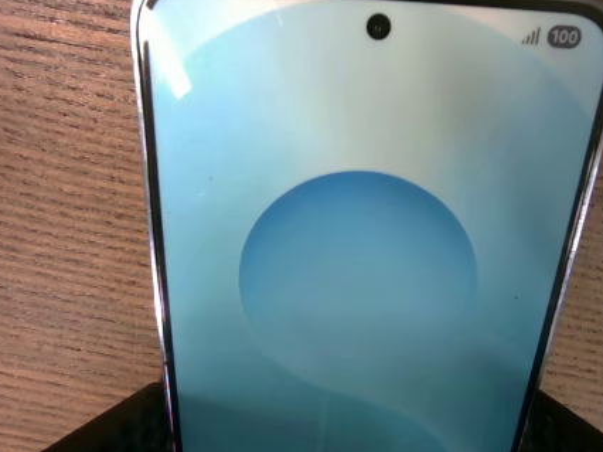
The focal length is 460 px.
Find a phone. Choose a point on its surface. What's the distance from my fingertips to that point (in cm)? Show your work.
Where the fingertips would meet: at (348, 412), depth ≈ 9.5 cm
Phone: at (375, 125), depth ≈ 6.9 cm
Ahead = object depth − fingertip depth = 6.9 − 9.5 = -2.6 cm
Right of the fingertips ≈ 0.4 cm
Down from the fingertips ≈ -5.2 cm
Total distance = √(ahead² + right² + down²) = √((-2.6)² + 0.4² + (-5.2)²) = 5.8 cm
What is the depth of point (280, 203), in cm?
7.3
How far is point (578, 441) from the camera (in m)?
0.07
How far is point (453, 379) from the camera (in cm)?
8.4
